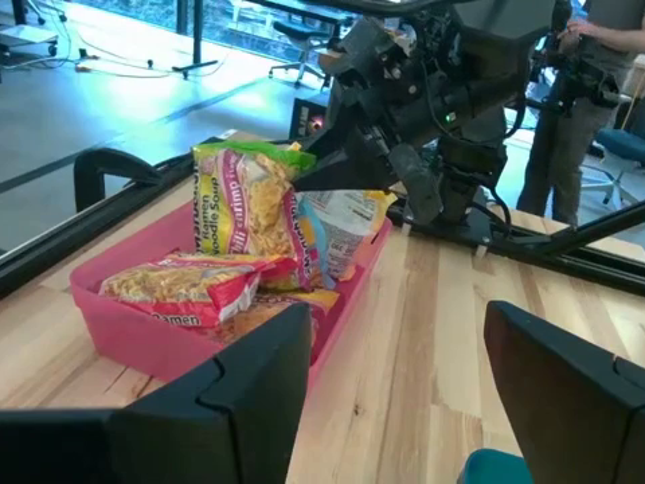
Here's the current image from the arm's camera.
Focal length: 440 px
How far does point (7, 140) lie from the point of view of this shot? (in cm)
The camera is 249.6cm from point (7, 140).

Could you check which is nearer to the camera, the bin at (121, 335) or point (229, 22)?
The bin at (121, 335) is the nearer one.

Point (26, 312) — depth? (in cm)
36.8cm, roughly.

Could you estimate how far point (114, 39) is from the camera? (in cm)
About 429.1cm from the camera.

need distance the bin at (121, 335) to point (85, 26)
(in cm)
approx 505.9cm

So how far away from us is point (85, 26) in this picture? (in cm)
Its depth is about 439.2cm.

